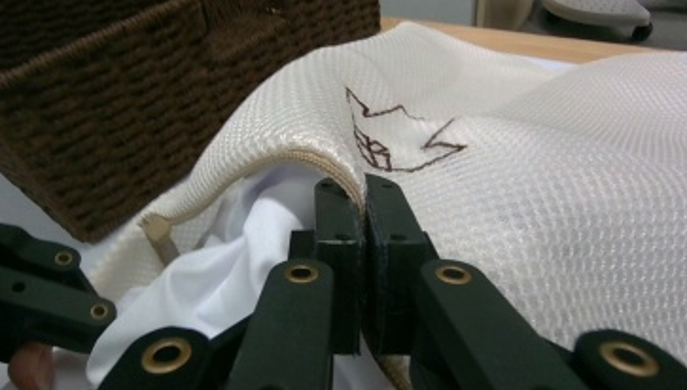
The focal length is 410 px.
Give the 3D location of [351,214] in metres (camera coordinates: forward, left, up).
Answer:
(0.090, -0.002, -0.004)

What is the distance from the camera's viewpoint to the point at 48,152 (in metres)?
0.23

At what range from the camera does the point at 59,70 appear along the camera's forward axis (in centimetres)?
22.0

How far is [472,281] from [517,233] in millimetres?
55

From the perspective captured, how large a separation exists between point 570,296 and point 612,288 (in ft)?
0.07

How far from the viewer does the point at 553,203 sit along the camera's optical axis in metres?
0.14

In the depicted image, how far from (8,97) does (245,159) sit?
0.17 meters

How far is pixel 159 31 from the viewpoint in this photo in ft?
0.84

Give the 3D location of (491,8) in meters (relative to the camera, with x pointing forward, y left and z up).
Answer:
(1.414, -0.505, 0.640)

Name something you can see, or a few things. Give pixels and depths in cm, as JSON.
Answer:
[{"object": "cloth", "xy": [211, 275], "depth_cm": 11.2}]

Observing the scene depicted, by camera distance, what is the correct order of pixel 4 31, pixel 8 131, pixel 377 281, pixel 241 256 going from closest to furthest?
pixel 377 281 → pixel 241 256 → pixel 8 131 → pixel 4 31

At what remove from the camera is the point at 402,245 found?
0.08 meters

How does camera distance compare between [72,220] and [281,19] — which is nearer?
[72,220]

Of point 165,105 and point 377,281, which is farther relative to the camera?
point 165,105

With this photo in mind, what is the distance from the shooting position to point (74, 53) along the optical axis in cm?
22.3

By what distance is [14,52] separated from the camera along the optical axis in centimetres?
39.3

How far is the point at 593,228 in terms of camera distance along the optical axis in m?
0.14

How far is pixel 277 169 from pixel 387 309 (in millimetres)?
64
